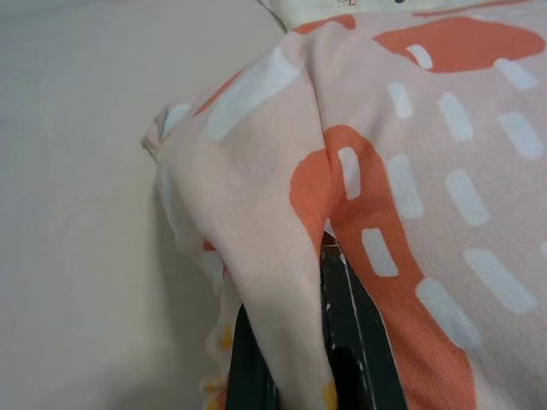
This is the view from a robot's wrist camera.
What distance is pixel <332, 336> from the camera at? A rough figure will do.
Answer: 7 centimetres, roughly.
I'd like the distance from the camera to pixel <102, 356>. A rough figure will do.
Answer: It's about 35 centimetres away.
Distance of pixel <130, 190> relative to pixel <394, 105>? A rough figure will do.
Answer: 40 centimetres or so.
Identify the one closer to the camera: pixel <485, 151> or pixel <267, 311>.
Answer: That's pixel <267, 311>.
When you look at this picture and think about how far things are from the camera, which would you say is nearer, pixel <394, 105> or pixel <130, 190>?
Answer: Closer: pixel <394, 105>
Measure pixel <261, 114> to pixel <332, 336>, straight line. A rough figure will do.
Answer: It comes to 7 centimetres.
